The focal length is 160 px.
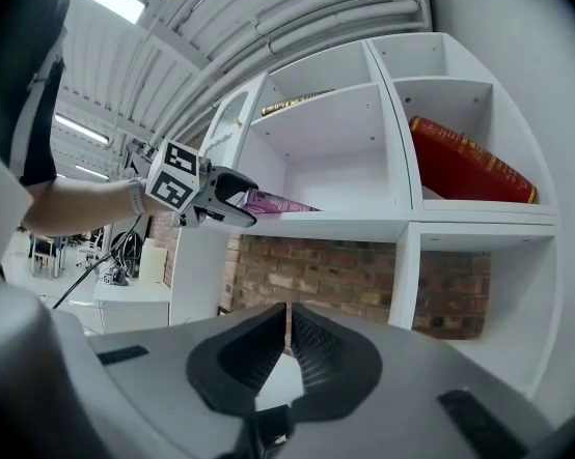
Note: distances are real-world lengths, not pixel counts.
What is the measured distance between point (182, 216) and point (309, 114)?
40.8 cm

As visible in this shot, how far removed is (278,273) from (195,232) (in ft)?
1.249

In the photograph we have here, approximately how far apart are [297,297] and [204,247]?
439mm

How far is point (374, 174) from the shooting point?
0.449 m

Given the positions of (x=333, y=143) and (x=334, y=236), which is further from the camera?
(x=333, y=143)

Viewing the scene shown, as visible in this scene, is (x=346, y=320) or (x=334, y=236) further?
(x=334, y=236)

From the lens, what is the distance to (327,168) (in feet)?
1.781

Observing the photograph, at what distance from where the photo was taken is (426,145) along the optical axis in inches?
8.75

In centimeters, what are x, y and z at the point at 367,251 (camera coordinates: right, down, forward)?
(26.1, 7.1, 47.6)

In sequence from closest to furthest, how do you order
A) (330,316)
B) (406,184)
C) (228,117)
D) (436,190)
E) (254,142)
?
(330,316)
(406,184)
(436,190)
(254,142)
(228,117)

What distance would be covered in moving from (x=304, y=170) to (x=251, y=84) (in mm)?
450

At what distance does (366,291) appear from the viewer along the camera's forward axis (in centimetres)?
45.2

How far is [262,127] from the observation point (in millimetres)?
455

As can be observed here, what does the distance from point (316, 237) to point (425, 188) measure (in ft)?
1.164

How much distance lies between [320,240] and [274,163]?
34.0 cm

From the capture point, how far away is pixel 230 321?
0.239 feet

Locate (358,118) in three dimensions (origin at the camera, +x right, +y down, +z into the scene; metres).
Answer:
(0.195, -0.307, 0.359)

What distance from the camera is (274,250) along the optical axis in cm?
67.3

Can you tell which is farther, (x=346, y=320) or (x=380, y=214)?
(x=380, y=214)

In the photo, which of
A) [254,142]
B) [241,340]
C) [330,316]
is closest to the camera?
[241,340]

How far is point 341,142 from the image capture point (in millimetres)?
470

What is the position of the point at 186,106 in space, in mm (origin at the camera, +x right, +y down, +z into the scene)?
(-1119, -1352, 1294)

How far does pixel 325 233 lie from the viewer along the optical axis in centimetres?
41.2
